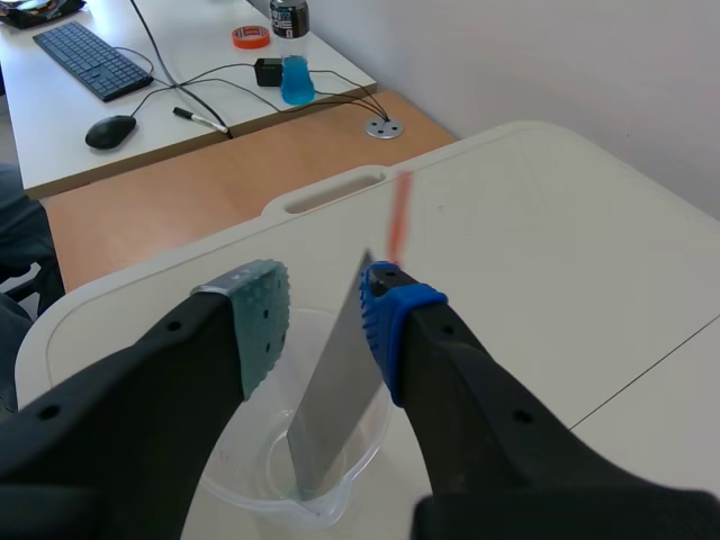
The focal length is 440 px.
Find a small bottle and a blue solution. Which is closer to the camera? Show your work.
Small bottle: at (288, 28), depth ~ 77.8 cm
Blue solution: at (296, 87), depth ~ 87.7 cm
Depths: 77.8 < 87.7
Closer: small bottle
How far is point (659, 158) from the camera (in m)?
0.536
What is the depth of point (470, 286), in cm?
34.2
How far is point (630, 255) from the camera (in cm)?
36.5
